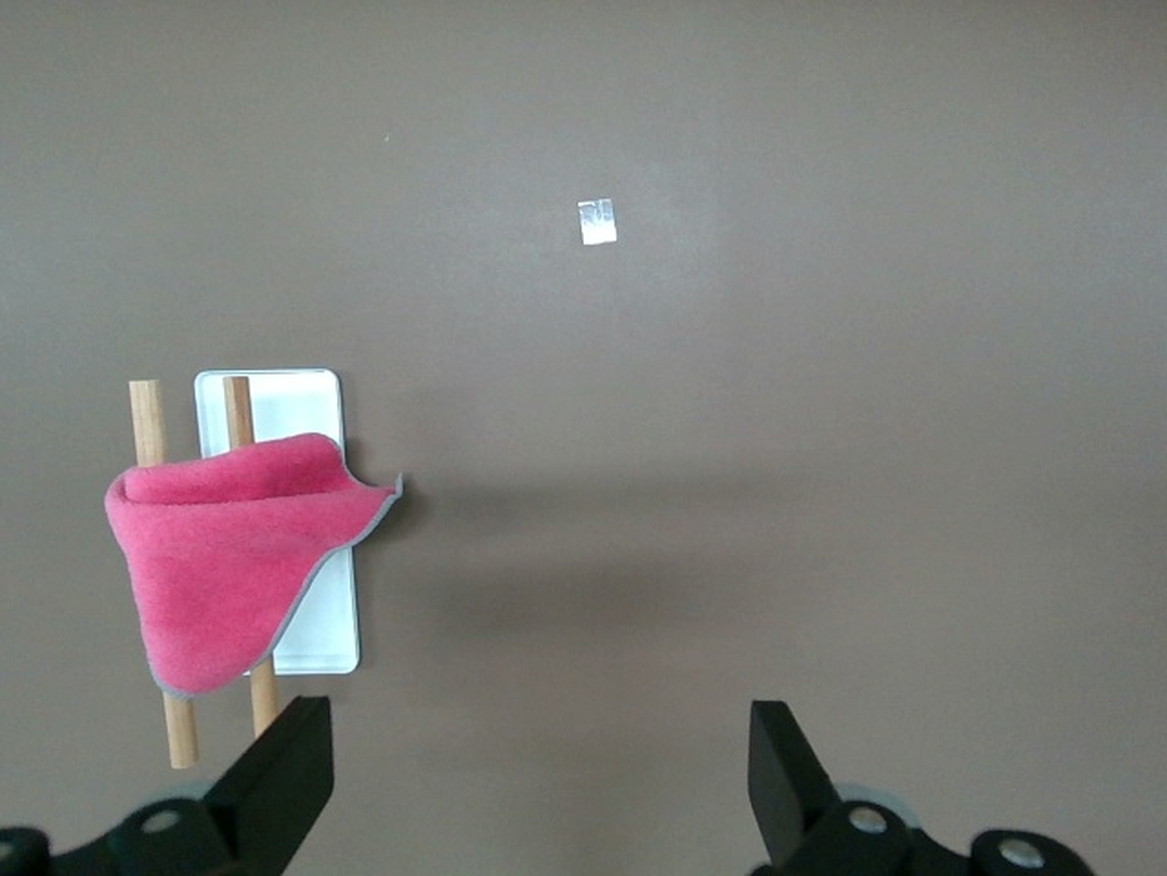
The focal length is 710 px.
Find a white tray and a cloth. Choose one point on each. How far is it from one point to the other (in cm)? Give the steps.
White tray: at (298, 400), depth: about 52.8 cm
Cloth: at (225, 537), depth: about 38.5 cm
Gap across the image: about 8.6 cm
Depth gap = 52.8 - 38.5 = 14.3 cm
Total distance = sqrt(gap across the image^2 + depth gap^2) = sqrt(8.6^2 + 14.3^2) = 16.7 cm
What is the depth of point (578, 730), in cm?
57.1
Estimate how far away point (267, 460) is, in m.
0.432
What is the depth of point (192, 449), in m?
0.535
